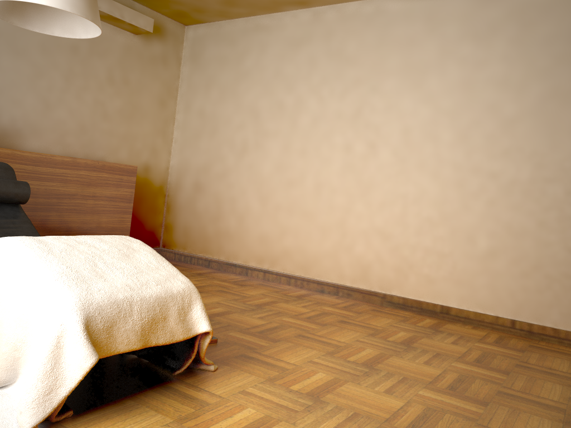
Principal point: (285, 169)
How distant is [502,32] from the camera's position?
3.52m

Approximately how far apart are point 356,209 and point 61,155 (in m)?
2.52

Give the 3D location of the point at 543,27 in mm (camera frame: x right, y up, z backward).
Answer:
(1770, 974, -3373)

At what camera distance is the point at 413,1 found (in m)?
3.91

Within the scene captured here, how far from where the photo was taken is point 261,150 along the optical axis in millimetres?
4581

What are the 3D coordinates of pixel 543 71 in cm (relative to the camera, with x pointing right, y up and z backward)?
(175, 67, -335)

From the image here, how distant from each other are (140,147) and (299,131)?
164 cm

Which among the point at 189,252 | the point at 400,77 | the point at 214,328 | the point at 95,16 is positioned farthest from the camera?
the point at 189,252

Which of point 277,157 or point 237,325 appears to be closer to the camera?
point 237,325

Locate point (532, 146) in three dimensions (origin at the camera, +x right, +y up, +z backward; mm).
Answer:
(1675, 159, -3336)

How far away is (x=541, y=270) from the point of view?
3234 millimetres

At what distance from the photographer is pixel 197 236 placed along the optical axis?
491cm

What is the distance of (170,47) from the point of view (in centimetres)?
513

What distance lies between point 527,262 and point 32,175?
349 centimetres

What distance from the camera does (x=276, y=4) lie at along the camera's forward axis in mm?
4441

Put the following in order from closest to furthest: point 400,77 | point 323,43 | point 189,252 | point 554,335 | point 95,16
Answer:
1. point 95,16
2. point 554,335
3. point 400,77
4. point 323,43
5. point 189,252

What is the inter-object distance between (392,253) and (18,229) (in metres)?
2.56

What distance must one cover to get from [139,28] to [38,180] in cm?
175

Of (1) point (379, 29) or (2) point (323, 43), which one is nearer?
(1) point (379, 29)

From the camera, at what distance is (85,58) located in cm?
432

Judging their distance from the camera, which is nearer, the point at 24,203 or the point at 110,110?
the point at 24,203

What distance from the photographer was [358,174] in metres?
4.02

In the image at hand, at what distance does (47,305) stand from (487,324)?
2.87 meters
